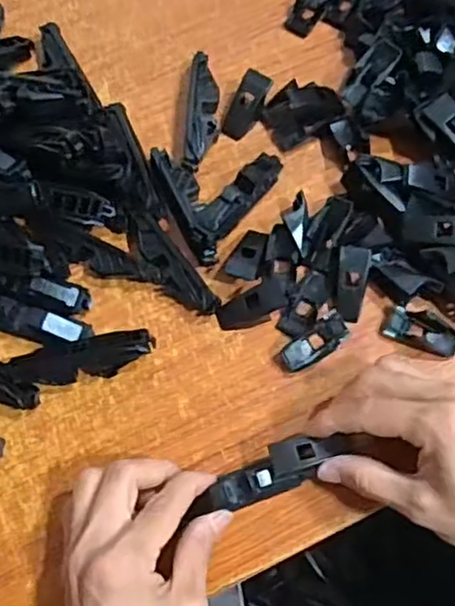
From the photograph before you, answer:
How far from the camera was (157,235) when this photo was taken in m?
0.38

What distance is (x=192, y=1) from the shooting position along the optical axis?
0.46 m

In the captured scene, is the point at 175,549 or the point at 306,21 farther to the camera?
the point at 306,21

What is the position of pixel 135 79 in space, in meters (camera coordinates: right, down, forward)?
(-0.058, -0.142, 0.440)

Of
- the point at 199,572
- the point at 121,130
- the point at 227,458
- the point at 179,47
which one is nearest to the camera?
the point at 199,572

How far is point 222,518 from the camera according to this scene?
32.9cm

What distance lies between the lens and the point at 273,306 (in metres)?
0.36

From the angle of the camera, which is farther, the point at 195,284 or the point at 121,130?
the point at 121,130

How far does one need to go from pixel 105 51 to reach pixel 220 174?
0.392 ft

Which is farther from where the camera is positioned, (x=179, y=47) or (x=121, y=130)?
(x=179, y=47)

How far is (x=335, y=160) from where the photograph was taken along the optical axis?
412mm

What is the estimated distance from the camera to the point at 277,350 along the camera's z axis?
36.9 cm

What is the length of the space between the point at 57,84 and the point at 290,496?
271mm

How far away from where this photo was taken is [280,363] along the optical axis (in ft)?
1.20

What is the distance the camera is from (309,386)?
0.36 metres

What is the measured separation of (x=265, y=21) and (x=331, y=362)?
0.24 meters

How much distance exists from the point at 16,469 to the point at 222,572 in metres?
0.12

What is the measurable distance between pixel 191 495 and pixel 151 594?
0.05 metres

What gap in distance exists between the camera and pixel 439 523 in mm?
282

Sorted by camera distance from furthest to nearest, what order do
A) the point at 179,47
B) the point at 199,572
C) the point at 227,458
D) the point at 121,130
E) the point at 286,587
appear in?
1. the point at 286,587
2. the point at 179,47
3. the point at 121,130
4. the point at 227,458
5. the point at 199,572

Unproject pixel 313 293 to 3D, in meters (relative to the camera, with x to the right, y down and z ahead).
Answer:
(0.050, -0.005, 0.377)

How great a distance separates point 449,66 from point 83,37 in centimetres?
23.4

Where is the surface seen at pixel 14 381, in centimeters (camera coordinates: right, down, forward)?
(-11.3, 4.3, 35.5)
